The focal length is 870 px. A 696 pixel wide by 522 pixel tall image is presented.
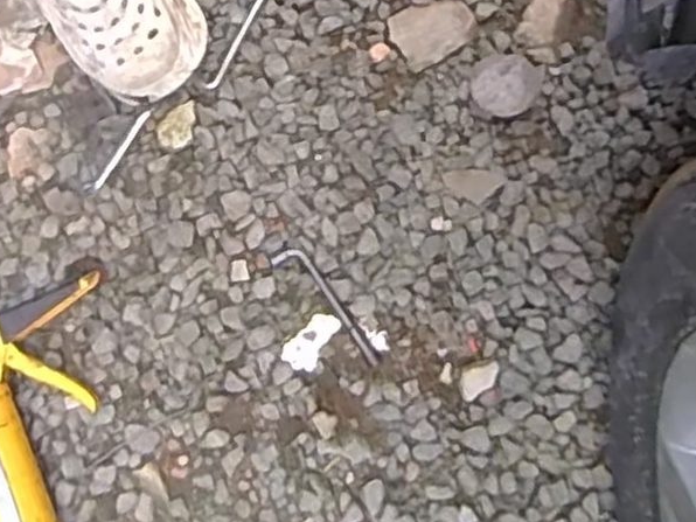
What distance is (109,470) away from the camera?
0.87 metres

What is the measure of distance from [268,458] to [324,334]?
0.415 ft

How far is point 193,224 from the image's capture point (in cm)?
87.8

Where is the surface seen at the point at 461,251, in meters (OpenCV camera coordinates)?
(0.112, -0.012, 0.869)

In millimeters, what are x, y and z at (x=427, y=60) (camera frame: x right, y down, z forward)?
(82, -207, 880)

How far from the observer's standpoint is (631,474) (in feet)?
2.55

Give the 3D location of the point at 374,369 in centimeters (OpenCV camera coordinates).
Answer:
(2.5, 10.2, 87.2)

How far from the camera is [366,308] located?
868 millimetres

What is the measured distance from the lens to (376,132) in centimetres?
88.0

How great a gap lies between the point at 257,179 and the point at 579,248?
1.068ft

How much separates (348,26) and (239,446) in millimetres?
431

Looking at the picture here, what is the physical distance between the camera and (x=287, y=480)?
34.06 inches

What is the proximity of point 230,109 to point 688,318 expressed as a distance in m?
0.48

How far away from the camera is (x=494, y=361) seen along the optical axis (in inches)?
34.10

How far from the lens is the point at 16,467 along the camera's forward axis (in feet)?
2.72

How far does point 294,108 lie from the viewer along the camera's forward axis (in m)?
0.88

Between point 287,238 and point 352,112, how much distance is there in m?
0.14

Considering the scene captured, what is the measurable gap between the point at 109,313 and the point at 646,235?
1.697 feet
